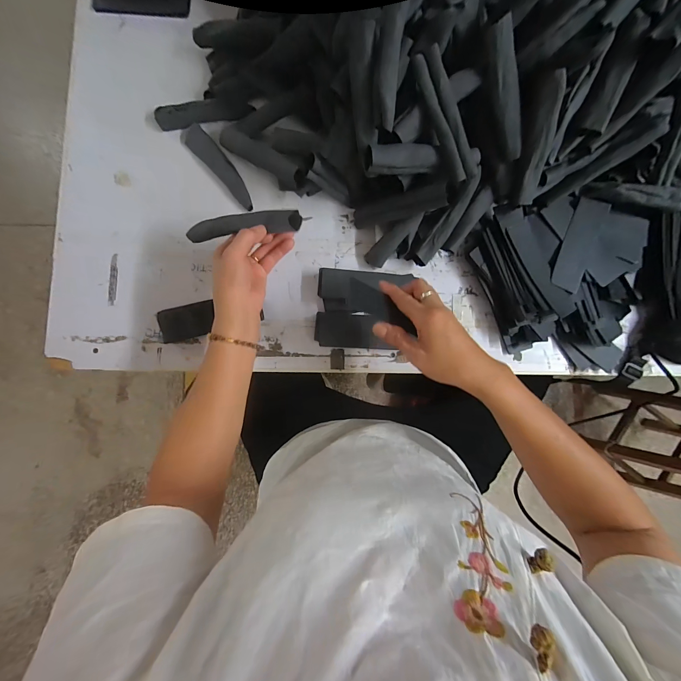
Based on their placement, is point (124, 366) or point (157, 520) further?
point (124, 366)

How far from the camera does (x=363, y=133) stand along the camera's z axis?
0.379 metres

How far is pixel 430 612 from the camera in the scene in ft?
0.630

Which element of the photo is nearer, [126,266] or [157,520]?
[157,520]

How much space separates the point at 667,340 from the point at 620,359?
0.065 m

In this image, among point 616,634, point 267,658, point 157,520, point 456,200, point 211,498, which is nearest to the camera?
point 267,658

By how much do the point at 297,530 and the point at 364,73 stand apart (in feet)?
1.495

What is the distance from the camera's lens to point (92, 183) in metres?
0.471

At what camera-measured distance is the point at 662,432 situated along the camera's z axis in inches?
47.66

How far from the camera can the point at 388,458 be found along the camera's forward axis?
0.323m

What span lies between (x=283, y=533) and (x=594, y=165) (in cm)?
60.4

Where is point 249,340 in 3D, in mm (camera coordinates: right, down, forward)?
(-109, 0, 365)

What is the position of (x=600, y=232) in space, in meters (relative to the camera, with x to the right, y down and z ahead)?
(0.398, -0.165, 0.467)

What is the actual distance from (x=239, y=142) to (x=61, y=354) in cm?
41.5

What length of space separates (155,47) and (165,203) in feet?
0.857

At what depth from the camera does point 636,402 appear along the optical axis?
1134 millimetres

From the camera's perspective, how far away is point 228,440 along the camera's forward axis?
0.347 m

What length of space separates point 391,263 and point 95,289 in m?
0.458

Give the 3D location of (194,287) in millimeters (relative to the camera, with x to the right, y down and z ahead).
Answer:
(-227, -83, 476)

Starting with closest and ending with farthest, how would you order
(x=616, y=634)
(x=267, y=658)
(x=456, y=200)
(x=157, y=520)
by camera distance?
1. (x=267, y=658)
2. (x=616, y=634)
3. (x=157, y=520)
4. (x=456, y=200)

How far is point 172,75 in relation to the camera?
49.1 cm

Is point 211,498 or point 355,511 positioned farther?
point 211,498

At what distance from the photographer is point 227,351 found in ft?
1.149
